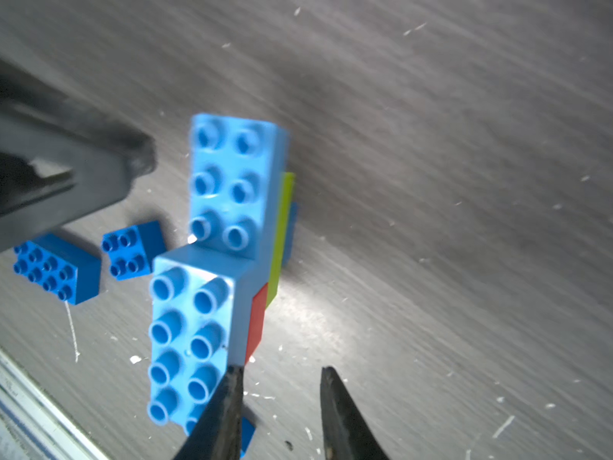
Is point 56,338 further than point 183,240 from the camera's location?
Yes

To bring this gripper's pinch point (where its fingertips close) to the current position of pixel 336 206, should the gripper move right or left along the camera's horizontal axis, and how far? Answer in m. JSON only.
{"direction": "right", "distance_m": 0.021}

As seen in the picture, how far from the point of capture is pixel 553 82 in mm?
116

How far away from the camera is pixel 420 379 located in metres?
0.152

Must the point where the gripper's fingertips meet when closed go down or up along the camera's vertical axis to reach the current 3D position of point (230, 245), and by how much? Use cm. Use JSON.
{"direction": "up", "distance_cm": 4.6}

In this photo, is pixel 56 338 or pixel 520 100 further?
pixel 56 338

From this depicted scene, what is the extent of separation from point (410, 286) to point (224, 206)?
0.353 feet

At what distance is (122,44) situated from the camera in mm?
159

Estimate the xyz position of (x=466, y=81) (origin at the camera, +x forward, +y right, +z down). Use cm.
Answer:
(12.3, 7.3, -6.4)

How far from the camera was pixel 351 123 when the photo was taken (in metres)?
0.137

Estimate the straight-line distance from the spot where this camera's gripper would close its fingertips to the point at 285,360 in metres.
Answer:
0.083

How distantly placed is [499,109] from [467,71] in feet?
0.071

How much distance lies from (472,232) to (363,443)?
108 mm

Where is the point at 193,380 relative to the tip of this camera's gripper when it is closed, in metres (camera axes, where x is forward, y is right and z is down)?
(-0.009, -0.034, -0.003)

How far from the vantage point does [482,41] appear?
11.9cm

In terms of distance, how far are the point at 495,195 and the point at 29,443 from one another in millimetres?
481

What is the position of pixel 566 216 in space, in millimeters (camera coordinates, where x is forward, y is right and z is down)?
(123, 117, -6)

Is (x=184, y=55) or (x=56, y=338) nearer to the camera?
(x=184, y=55)

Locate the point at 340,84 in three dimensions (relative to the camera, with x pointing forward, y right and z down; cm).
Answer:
(13.5, 1.7, -7.0)

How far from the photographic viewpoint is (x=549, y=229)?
0.126m

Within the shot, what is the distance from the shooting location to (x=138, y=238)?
0.525 ft

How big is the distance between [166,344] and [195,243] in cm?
3.5

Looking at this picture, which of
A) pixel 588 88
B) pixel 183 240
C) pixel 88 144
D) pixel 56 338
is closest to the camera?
pixel 88 144

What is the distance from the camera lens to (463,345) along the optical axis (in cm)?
14.3

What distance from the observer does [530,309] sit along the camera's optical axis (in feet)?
0.437

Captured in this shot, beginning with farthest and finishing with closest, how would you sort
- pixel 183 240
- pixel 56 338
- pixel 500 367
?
pixel 56 338 → pixel 183 240 → pixel 500 367

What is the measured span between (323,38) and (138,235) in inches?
6.01
